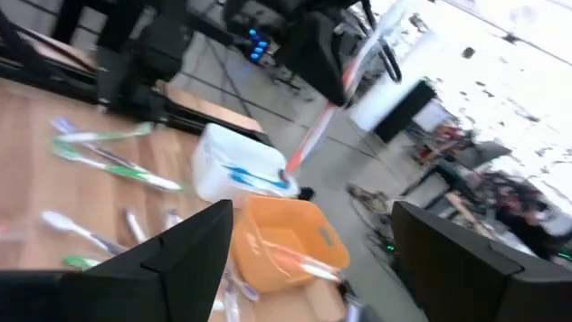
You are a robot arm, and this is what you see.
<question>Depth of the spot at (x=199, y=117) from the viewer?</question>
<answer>That's 27.2 inches.</answer>
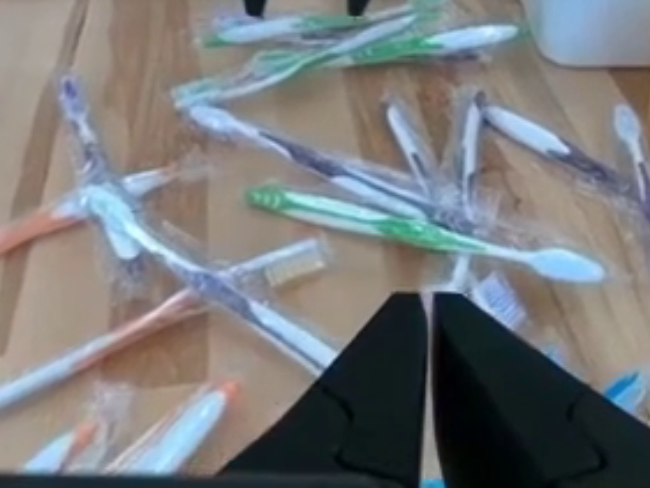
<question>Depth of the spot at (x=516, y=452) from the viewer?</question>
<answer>That's 2.6 inches.</answer>
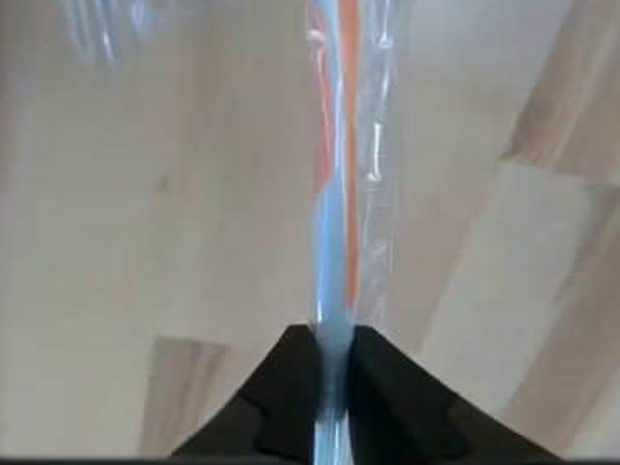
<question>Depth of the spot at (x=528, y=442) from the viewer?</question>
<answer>That's 2.5 inches.</answer>
